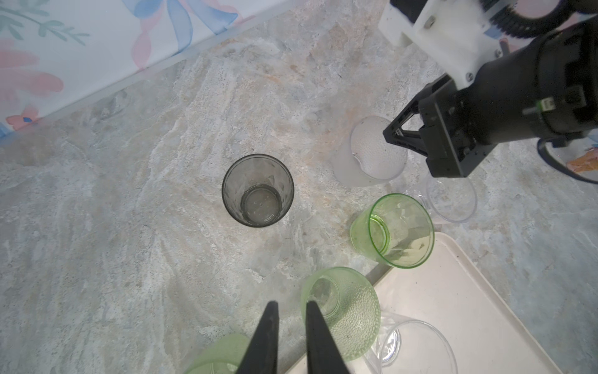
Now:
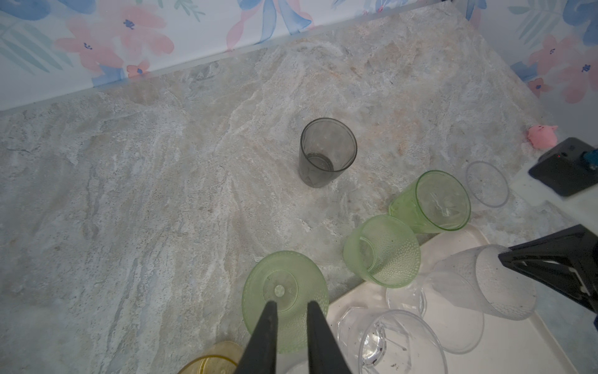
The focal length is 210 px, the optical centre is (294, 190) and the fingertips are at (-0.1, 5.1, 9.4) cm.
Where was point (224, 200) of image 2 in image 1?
[154, 267]
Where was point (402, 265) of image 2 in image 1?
[364, 314]
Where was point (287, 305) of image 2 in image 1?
out of view
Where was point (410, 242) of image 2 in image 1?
[367, 291]
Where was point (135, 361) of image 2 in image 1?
out of view
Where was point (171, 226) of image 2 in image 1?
[92, 316]
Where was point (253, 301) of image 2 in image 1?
out of view
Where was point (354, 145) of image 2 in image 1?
[290, 178]
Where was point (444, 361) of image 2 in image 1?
out of view
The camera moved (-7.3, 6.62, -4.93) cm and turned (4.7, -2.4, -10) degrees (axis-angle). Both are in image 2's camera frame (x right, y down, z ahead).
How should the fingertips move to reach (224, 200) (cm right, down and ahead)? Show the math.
Match in image 1: (154, 267)
Lens distortion: small
With the camera's turn undone = (154, 267) rotated by (-4.7, 2.4, 10) degrees = (150, 259)
Shift in x = 150 - 224 = -74 px
Pixels from centre = 150 - 294 = -144 px
Depth = (focal length * move right - pixels from centre * move ahead) / shift = (210 * (-7.3) - (-144) * (-4.93)) / (-74) = (-1533 - 709.92) / (-74) = -2242.92 / (-74) = 30.3 cm
Right of the camera: about -10.2 cm
Down from the camera: about 1.2 cm
Offset = (right, down, depth) - fingertips = (-10.2, 1.2, 30.3) - (-0.1, 5.1, 9.4) = (-10.1, -3.9, 20.9) cm
Between the fingers? no
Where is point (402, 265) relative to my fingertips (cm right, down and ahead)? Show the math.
Match in image 1: (364, 314)
Lens distortion: small
With the camera's turn undone = (364, 314) rotated by (-4.7, 2.4, 10) degrees = (352, 352)
Shift in y = 352 - 265 = 87 px
Pixels from centre = 352 - 190 = 162 px
Depth = (focal length * move down - pixels from centre * move ahead) / shift = (210 * 6.62 - 162 * (-4.93)) / 87 = (1390.2 - (-798.66)) / 87 = 2188.86 / 87 = 25.2 cm
Right of the camera: about 13.0 cm
Down from the camera: about 8.3 cm
Offset = (right, down, depth) - fingertips = (13.0, 8.3, 25.2) - (-0.1, 5.1, 9.4) = (13.1, 3.2, 15.8) cm
Between the fingers? no
